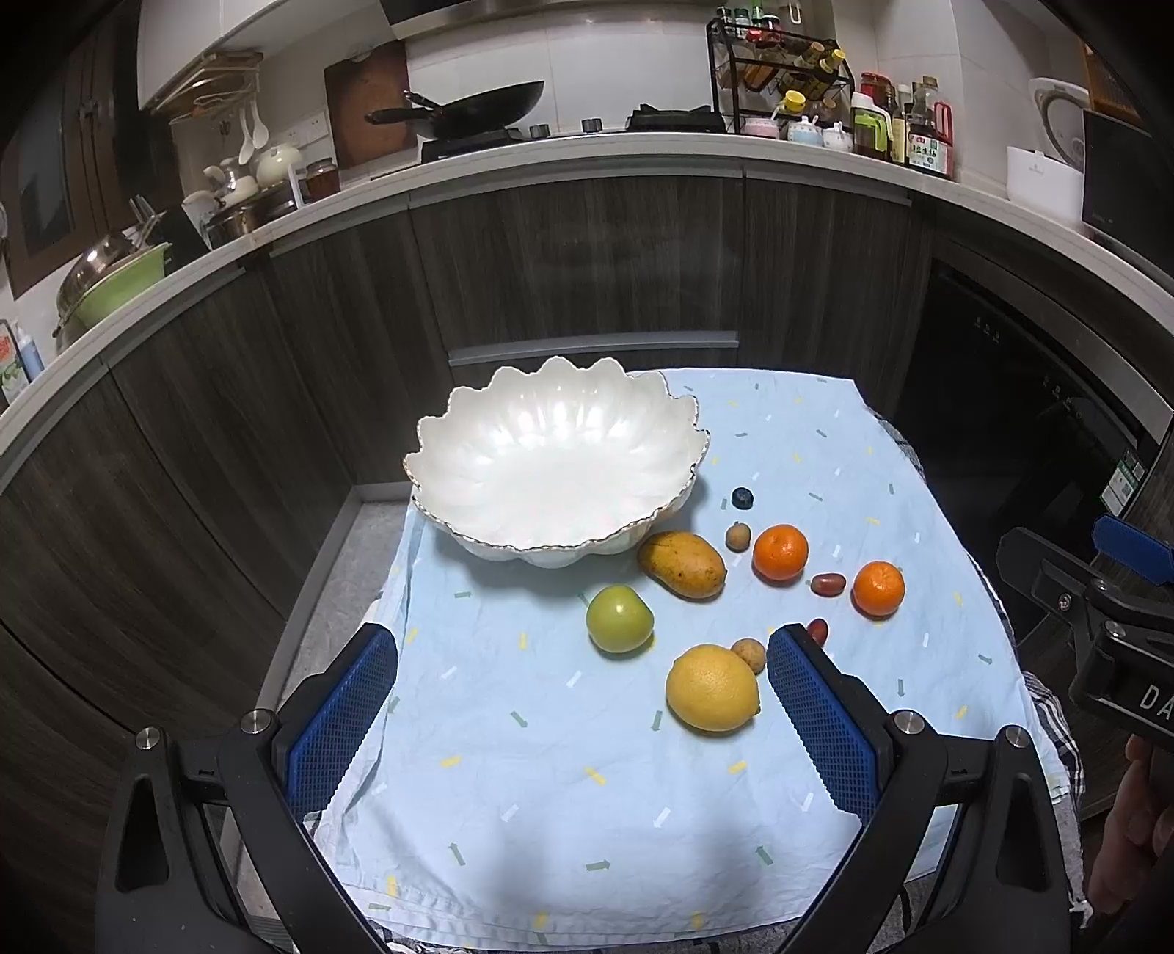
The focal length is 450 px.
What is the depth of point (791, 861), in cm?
18.9
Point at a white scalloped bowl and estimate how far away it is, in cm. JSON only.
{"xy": [556, 465], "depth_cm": 47.6}
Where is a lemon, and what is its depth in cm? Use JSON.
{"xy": [711, 690], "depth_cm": 24.6}
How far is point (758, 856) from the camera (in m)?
0.20
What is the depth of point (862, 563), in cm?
34.6
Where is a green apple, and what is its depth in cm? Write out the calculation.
Pixel: (617, 614)
Edges: (596, 594), (638, 646)
Apparent span = √((638 - 596)² + (646 - 594)²) = 67 px
Physical span ≈ 4.8 cm
Depth = focal length × physical span / apparent span = 450 × 4.8 / 67 = 32.2 cm
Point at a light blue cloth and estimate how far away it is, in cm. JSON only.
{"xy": [532, 800], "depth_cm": 24.3}
